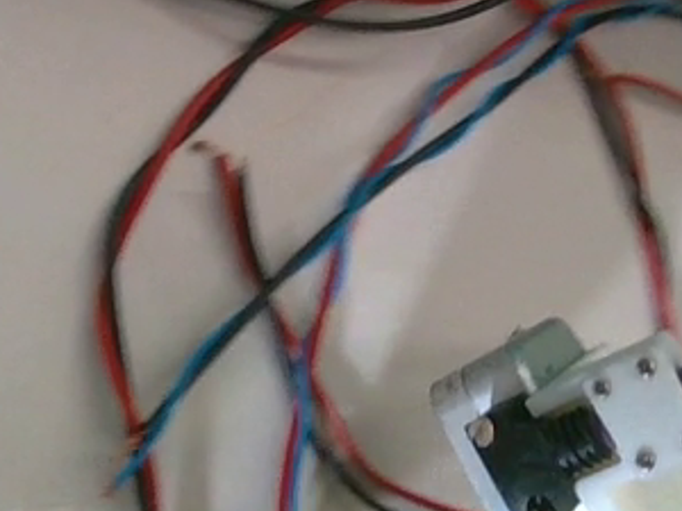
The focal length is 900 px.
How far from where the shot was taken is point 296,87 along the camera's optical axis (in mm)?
241

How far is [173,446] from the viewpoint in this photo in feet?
0.777

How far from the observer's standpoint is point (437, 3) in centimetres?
26.4

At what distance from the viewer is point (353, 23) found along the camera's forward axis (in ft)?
0.807

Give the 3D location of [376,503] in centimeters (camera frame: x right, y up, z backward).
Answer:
(0.9, -7.1, -27.2)

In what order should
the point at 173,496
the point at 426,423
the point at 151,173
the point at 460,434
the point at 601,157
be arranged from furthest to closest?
the point at 601,157 → the point at 426,423 → the point at 173,496 → the point at 151,173 → the point at 460,434

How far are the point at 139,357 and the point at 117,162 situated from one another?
5.0cm

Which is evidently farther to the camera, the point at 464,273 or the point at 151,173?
the point at 464,273

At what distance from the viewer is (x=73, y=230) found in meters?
0.212

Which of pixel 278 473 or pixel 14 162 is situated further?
pixel 278 473

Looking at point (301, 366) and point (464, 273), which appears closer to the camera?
point (301, 366)

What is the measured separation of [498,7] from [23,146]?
155mm

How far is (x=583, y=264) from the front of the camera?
1.036ft

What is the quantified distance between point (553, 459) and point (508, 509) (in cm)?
1.5

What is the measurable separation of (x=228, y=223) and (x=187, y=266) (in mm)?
16

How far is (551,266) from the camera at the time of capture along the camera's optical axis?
0.307 metres

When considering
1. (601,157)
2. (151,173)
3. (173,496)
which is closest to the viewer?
(151,173)

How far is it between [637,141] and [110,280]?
199 mm

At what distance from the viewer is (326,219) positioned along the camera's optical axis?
0.831ft

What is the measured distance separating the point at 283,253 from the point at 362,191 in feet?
0.099

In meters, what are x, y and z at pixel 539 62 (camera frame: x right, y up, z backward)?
(0.064, 0.063, -0.291)

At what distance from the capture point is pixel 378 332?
27.0 centimetres

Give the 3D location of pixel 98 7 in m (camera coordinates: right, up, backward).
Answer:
(-0.058, 0.060, -0.207)
